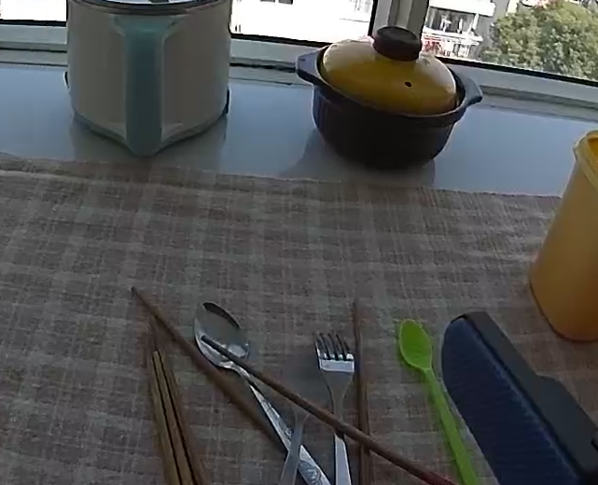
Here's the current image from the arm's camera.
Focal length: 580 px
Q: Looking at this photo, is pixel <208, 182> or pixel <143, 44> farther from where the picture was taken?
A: pixel <208, 182>
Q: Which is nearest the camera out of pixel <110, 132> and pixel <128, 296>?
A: pixel <128, 296>
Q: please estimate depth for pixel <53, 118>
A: about 56.2 cm
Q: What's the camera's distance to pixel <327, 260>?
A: about 47.3 cm
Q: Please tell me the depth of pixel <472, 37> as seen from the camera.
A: about 74.0 cm
